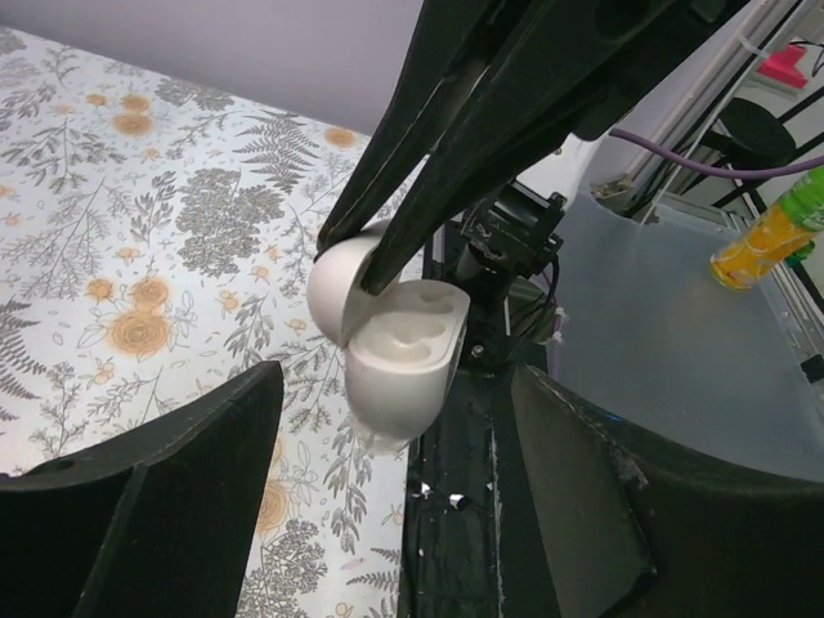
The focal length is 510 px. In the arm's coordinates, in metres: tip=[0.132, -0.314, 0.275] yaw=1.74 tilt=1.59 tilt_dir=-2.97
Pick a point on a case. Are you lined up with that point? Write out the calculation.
Case: pixel (403, 344)
Spot straight below the gripper: (397, 374)
Gap right in the image ≈ -0.007 m
Gap up in the image ≈ -0.013 m (measured in the arm's xy plane; from this camera angle, the point appears above the landing spot)
Image right, in the arm's axes = (cos(yaw), sin(yaw)) = (cos(1.74), sin(1.74)) = (-0.168, 0.986)
Image up, in the arm's axes = (-sin(yaw), cos(yaw)) = (-0.986, -0.168)
Move = gap right * image right + gap up * image up = -0.007 * (-0.168, 0.986) + (-0.013) * (-0.986, -0.168) = (0.014, -0.005) m
Target = tip + move = (0.132, -0.314) + (0.014, -0.005) = (0.146, -0.319) m
Length of the move = sqrt(0.014^2 + (-0.005)^2) = 0.015 m
Lined up (within 0.02 m)? 0.015 < 0.02, so yes
